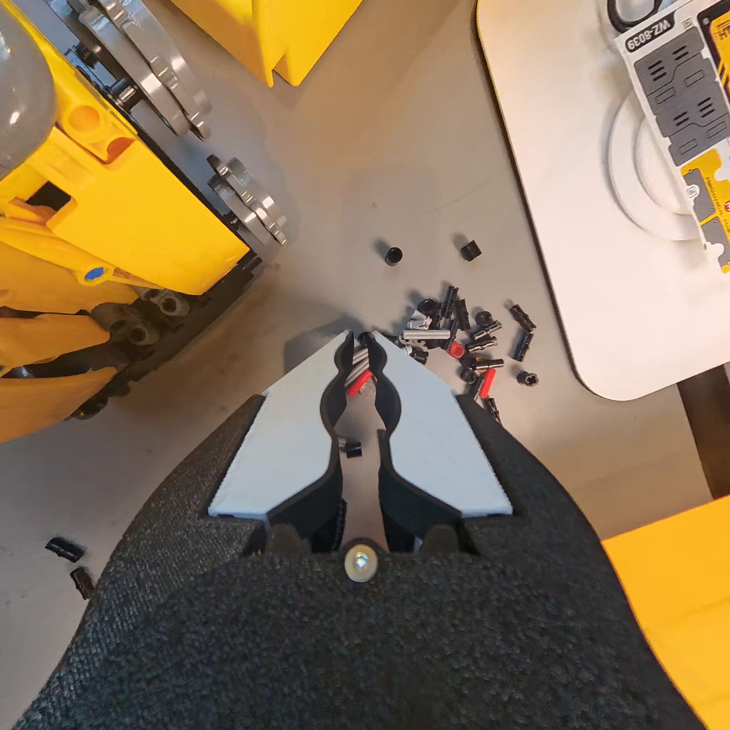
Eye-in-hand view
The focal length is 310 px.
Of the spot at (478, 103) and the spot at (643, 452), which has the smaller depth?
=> The spot at (478, 103)
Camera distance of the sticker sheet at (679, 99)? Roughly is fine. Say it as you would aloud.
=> One hundred forty-five millimetres
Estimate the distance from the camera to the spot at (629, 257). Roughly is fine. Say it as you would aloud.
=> One hundred sixty millimetres
